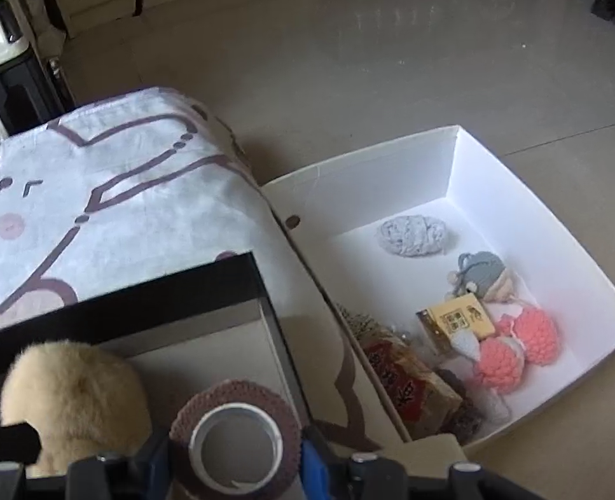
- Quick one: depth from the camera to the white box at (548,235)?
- around 45.3 centimeters
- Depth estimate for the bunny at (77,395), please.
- around 21.0 centimeters
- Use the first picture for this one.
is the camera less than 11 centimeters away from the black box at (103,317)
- no
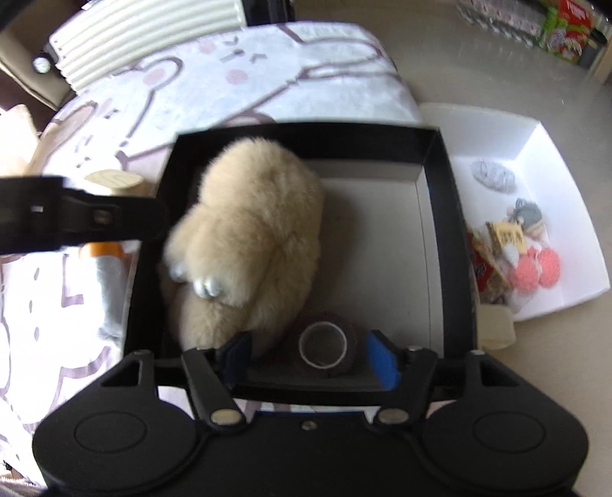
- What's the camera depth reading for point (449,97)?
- around 51.5 centimeters
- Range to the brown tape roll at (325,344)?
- around 17.4 centimeters
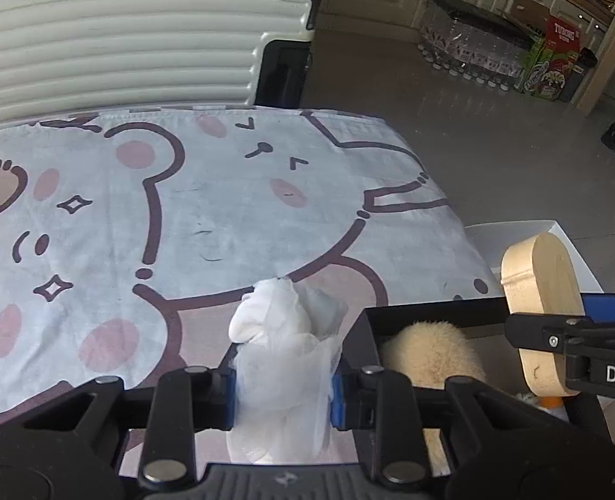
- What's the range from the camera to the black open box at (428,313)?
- around 28.6 centimeters
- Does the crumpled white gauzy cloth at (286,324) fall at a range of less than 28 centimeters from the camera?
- yes
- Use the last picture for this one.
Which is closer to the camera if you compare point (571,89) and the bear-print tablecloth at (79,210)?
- the bear-print tablecloth at (79,210)
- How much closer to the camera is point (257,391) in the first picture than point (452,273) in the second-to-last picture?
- 3.1 centimeters
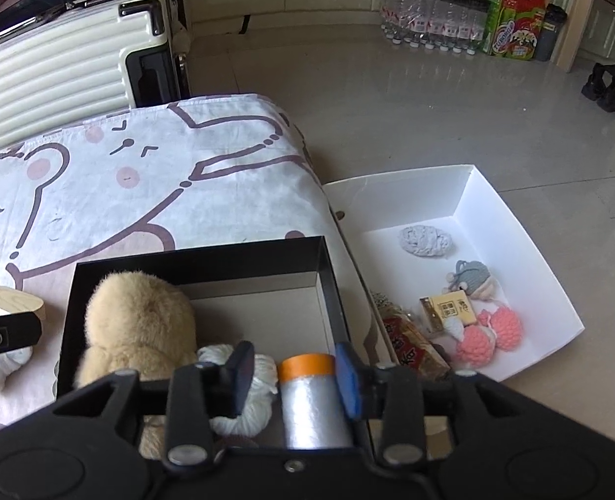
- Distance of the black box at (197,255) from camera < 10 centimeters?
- no
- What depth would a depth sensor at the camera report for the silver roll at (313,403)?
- around 22.7 centimeters
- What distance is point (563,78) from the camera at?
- around 119.7 centimeters
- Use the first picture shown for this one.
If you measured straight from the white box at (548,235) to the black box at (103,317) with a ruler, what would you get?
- around 42.6 centimeters
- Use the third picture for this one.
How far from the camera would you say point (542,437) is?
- around 6.4 centimeters
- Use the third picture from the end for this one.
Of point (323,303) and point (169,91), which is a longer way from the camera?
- point (169,91)
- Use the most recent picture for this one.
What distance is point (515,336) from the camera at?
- around 44.0 centimeters
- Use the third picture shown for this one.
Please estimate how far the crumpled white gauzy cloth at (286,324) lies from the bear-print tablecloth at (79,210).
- around 31.3 centimeters
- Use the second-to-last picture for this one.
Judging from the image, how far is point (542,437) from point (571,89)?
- around 197.8 centimeters
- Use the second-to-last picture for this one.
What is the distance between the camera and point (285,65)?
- around 49.2 centimeters
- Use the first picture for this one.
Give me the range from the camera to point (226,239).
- around 36.4 centimeters
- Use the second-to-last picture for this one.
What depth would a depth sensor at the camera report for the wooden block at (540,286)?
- around 17.8 centimeters
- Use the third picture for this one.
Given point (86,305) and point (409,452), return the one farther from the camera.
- point (86,305)
